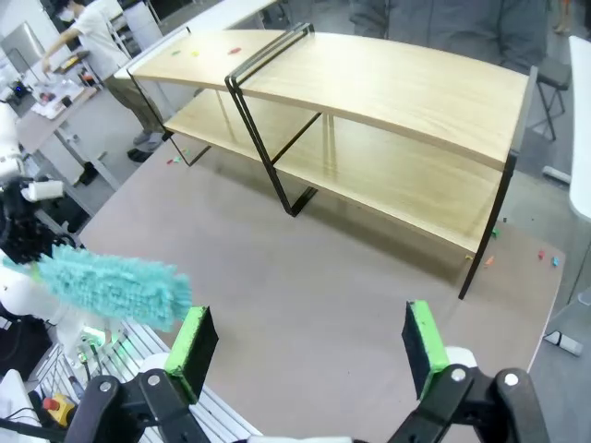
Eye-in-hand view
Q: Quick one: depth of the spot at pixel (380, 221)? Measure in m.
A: Somewhere near 0.685 m.
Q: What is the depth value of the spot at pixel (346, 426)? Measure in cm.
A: Around 47.7 cm.
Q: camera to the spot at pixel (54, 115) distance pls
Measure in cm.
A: Close to 167.4 cm.
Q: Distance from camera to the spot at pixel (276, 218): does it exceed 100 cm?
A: Nope
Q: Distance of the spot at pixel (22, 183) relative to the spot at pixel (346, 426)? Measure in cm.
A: Roughly 67.3 cm in a straight line.
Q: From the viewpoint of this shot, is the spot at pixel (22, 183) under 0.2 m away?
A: Nope
